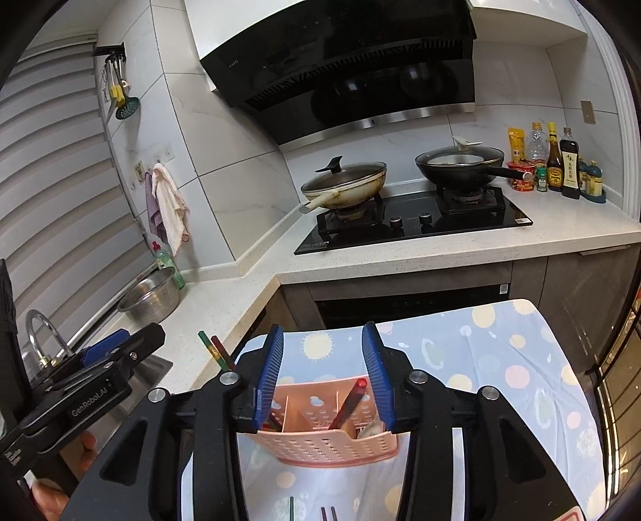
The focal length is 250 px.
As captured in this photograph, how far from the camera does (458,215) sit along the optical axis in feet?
2.228

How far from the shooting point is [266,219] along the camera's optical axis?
0.958m

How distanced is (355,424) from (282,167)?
109.5cm

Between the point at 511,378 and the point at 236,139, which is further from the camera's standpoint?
the point at 236,139

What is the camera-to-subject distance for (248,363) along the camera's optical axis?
0.089 metres

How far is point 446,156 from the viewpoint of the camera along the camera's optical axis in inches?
28.53

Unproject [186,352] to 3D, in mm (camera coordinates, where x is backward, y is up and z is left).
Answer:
(-517, -202, 330)

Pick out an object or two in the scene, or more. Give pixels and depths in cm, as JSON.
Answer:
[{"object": "pink slotted utensil basket", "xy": [321, 450], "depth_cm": 23.7}, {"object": "dark red chopstick", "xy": [221, 348], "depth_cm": 27.1}]

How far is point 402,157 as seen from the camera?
968 mm

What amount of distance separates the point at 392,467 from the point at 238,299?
562 mm

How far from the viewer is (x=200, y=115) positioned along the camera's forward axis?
637mm

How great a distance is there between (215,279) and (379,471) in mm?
790

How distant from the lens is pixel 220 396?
6.8 centimetres

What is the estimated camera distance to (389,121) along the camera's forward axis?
85.6 cm

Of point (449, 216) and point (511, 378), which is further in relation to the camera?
point (449, 216)

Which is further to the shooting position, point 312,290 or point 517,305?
point 312,290

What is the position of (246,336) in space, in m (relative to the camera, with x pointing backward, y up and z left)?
(-0.589, -0.169, 0.190)

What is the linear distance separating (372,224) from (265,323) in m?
0.465
